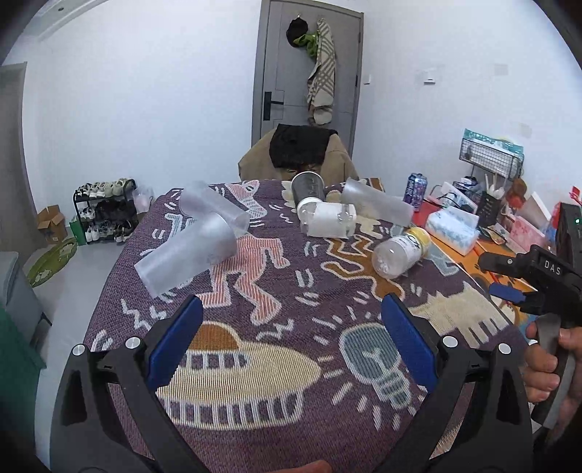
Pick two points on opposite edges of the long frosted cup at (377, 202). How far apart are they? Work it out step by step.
Real size ≈ 7.4 cm
Edge pixels: (371, 218), (382, 191)
Size in pixels = √((382 − 371)² + (218 − 191)²) = 29 px
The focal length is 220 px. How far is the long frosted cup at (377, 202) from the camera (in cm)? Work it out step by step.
Depth = focal length × real size / size in pixels = 220 × 7.4 / 29 = 56.1 cm
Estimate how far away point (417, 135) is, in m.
1.117
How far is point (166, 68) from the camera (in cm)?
118.0
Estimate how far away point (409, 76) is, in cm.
102.4
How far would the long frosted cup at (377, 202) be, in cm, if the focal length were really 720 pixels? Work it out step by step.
Depth = focal length × real size / size in pixels = 720 × 7.4 / 29 = 183.7 cm
